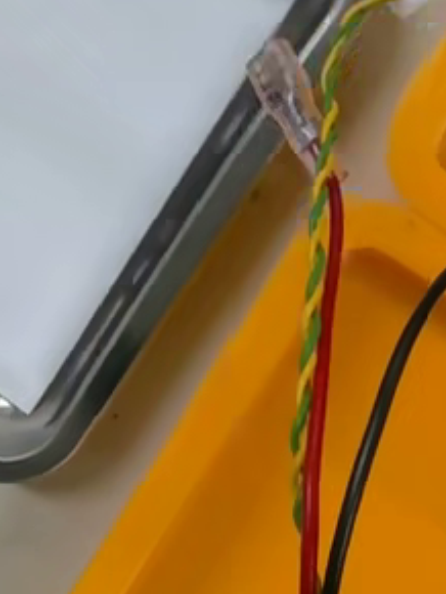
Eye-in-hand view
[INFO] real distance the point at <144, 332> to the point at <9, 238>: 7.3 centimetres.
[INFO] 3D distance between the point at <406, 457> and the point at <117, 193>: 15.6 centimetres.
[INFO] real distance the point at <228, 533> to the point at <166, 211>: 13.5 centimetres.
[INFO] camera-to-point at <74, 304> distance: 33.4 centimetres.
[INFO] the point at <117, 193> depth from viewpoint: 32.5 centimetres.
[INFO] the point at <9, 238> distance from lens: 33.5 centimetres.
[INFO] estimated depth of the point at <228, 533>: 33.6 centimetres.
